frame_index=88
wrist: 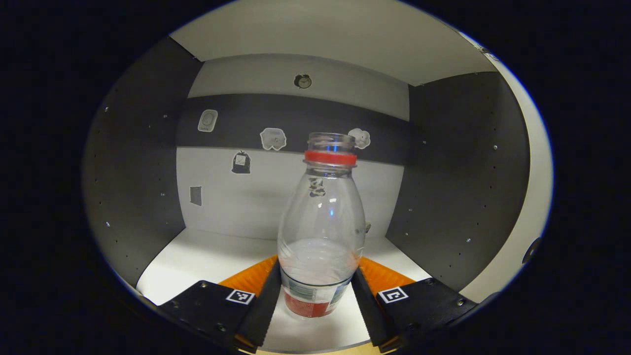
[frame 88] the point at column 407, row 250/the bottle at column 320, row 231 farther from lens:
the point at column 407, row 250
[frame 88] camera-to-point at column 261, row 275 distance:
98 millimetres
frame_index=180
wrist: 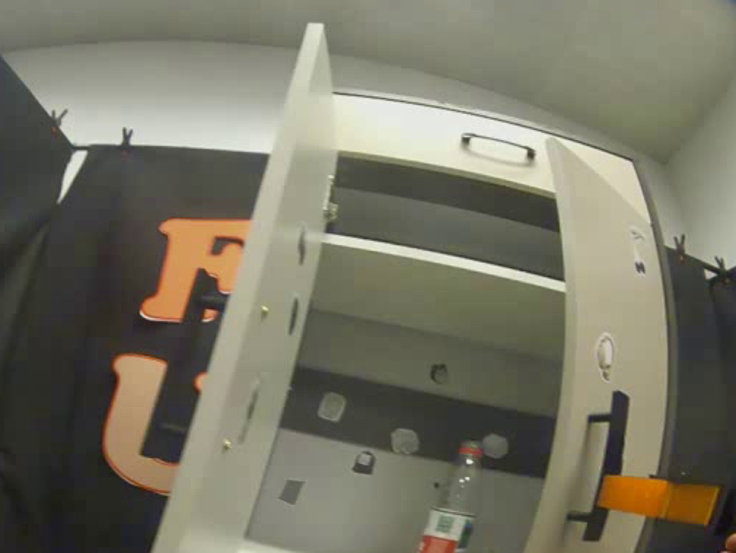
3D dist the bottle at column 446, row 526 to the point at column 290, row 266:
392 millimetres
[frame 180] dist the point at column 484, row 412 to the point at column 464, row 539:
290 millimetres
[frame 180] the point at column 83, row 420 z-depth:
777 millimetres
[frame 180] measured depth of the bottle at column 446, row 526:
483 millimetres
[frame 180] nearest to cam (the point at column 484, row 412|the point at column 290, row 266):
the point at column 290, row 266
